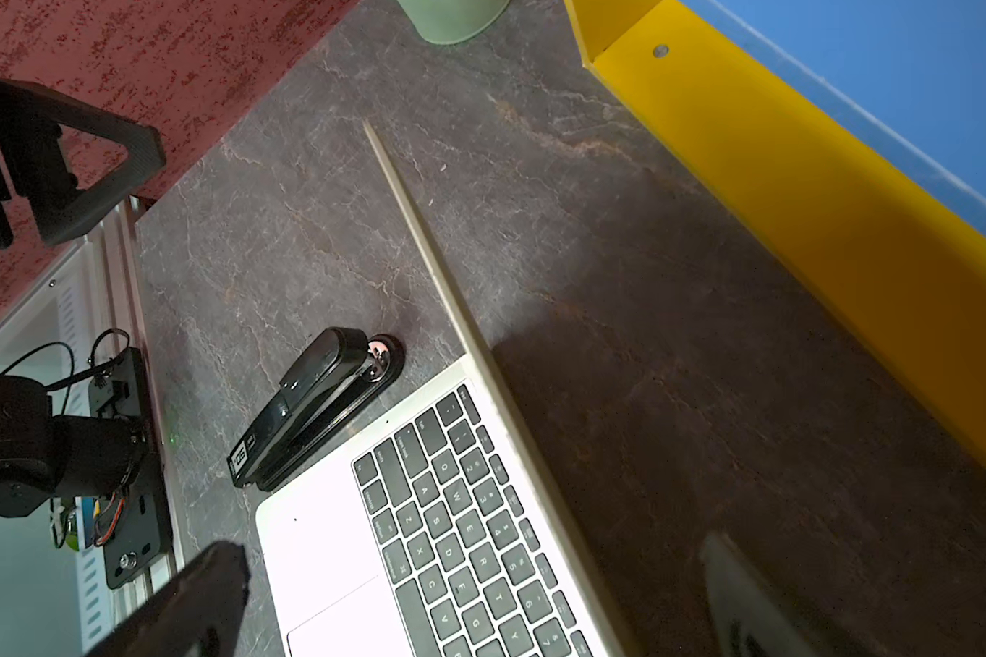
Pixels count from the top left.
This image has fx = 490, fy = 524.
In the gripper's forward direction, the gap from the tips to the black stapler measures 0.211 m.
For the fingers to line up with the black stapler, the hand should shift 0.104 m to the left.
